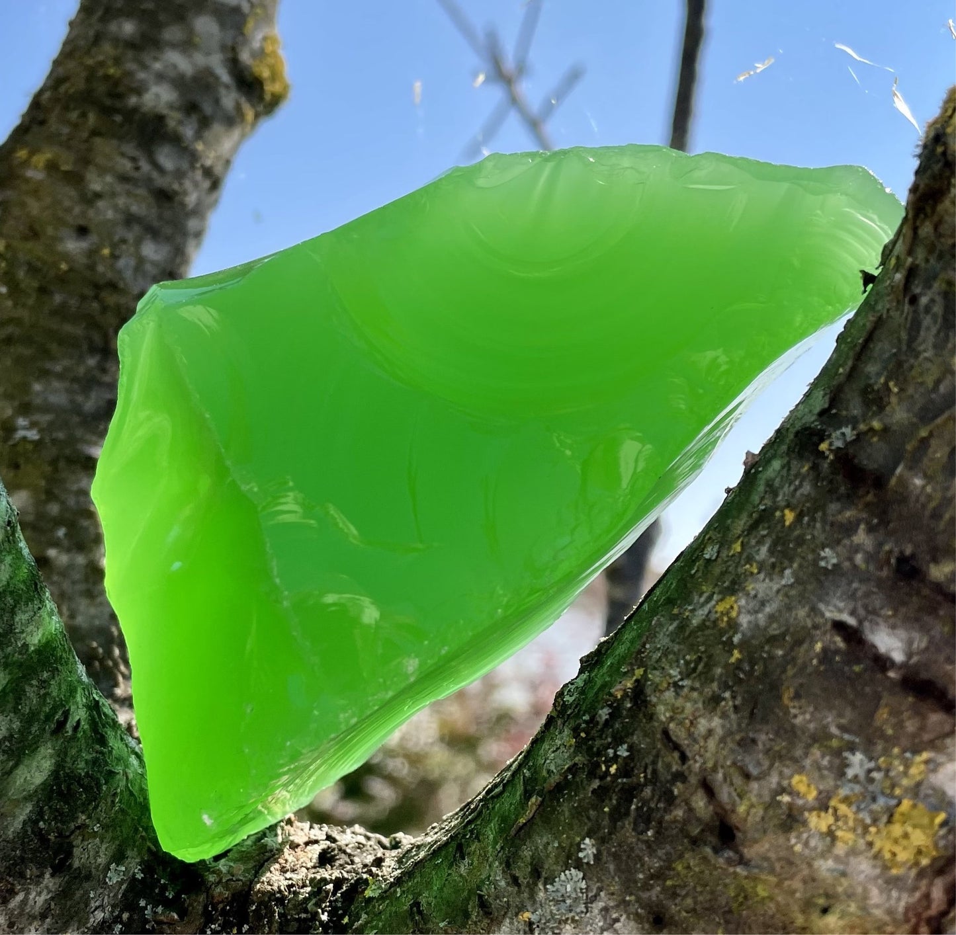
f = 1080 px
Estimate the distance between the camera and the translucent green glass near (431, 444). ~7.9 inches
How far is the spot at pixel (386, 605) away from the translucent green glass near (431, 444)? ~1.2 inches
Depth to the spot at pixel (312, 622), please. ~7.7 inches
What's the distance to the spot at pixel (499, 479) from the camera position? ~7.9 inches
What's the length of the vector from the spot at pixel (312, 622) to the spot at pixel (499, 479)? ~1.7 inches
